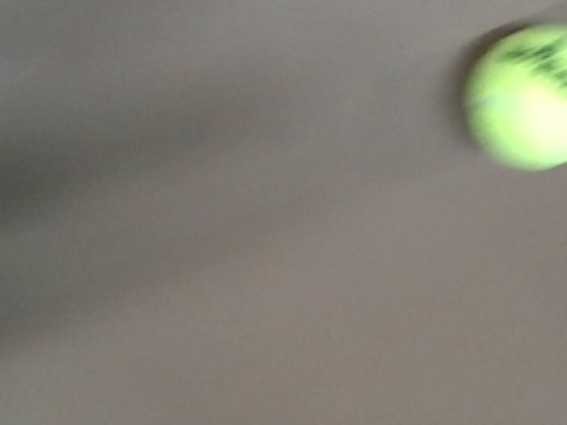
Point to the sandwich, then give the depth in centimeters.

I can't answer that: there isn't a sandwich in the photo.

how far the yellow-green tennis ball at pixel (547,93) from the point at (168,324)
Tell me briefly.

Looks like 25.2 cm.

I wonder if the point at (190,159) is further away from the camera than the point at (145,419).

No

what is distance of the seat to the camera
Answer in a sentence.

No seat in view, so I can't say.

